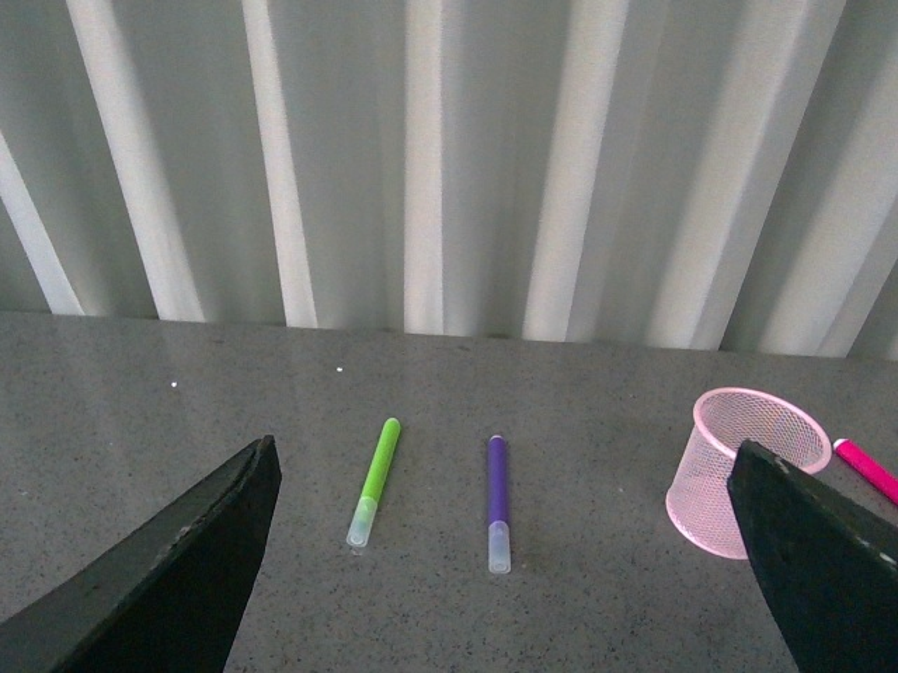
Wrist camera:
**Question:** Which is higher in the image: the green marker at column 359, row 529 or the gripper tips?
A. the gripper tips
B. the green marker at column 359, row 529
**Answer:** A. the gripper tips

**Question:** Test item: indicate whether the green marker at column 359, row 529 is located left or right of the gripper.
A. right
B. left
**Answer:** B. left

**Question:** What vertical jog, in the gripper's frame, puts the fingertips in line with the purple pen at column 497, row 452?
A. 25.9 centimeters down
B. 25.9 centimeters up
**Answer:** A. 25.9 centimeters down

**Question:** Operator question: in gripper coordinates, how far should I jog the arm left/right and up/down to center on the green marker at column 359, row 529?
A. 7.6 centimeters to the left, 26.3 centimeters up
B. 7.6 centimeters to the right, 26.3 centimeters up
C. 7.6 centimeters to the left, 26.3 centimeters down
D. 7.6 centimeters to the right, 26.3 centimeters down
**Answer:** C. 7.6 centimeters to the left, 26.3 centimeters down

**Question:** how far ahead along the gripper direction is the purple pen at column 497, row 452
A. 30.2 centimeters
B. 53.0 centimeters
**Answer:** A. 30.2 centimeters

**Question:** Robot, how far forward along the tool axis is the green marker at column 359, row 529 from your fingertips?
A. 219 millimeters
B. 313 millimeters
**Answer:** A. 219 millimeters

